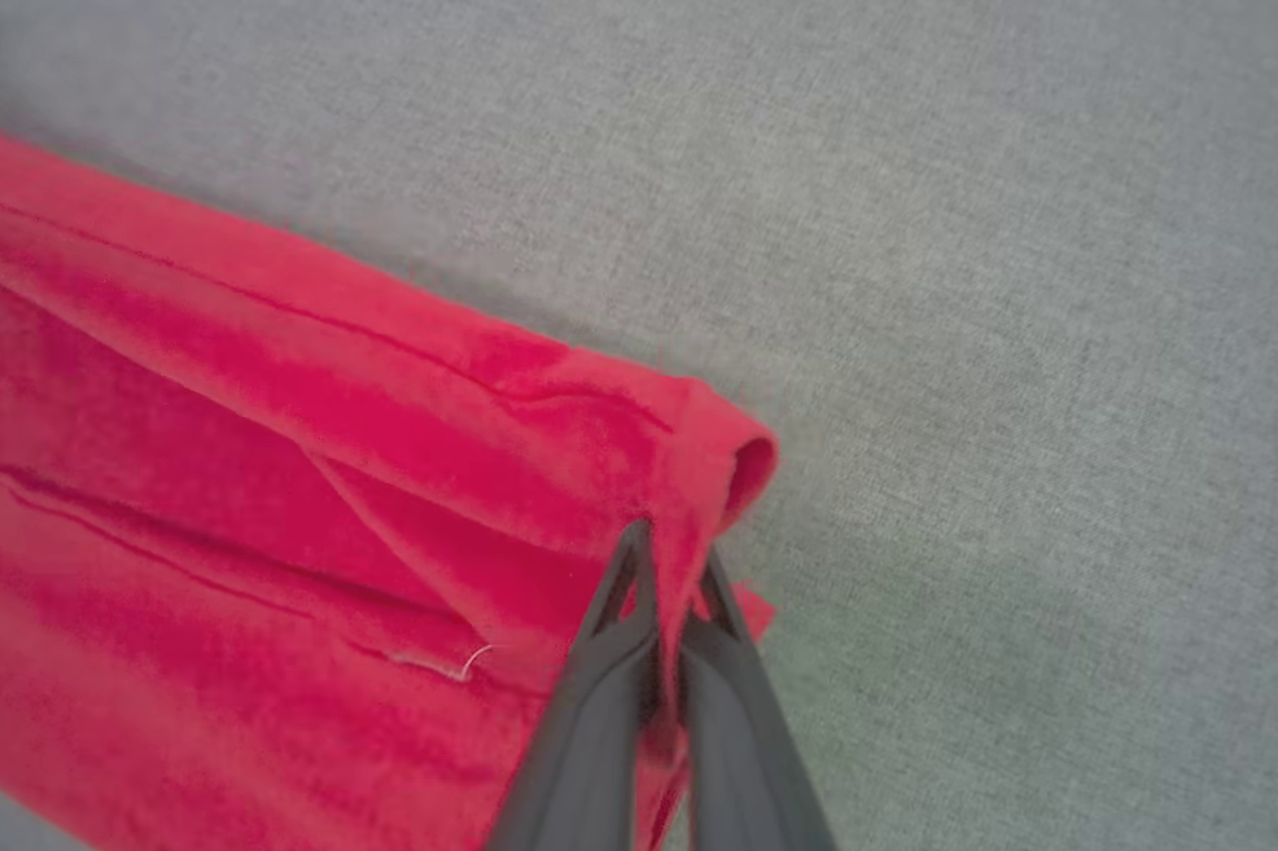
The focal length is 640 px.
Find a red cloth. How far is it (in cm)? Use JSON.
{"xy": [348, 481], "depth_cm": 16.5}
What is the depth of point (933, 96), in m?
0.200
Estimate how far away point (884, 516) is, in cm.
16.7
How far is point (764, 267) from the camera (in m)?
0.185
